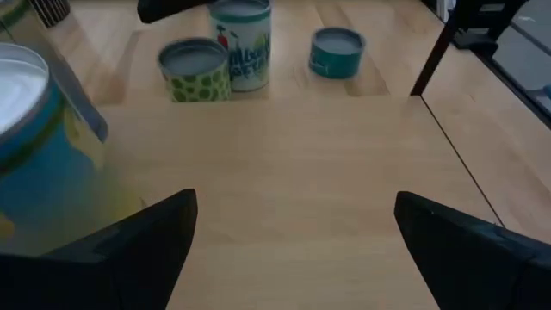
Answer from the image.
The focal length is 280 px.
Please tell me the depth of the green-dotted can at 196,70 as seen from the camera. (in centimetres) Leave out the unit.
26.1
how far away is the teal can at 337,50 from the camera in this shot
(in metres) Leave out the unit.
0.322
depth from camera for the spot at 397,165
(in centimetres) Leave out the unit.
20.0
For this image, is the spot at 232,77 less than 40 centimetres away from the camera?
Yes
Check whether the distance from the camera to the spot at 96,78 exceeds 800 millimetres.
No
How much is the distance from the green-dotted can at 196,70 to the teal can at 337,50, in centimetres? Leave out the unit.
16.4
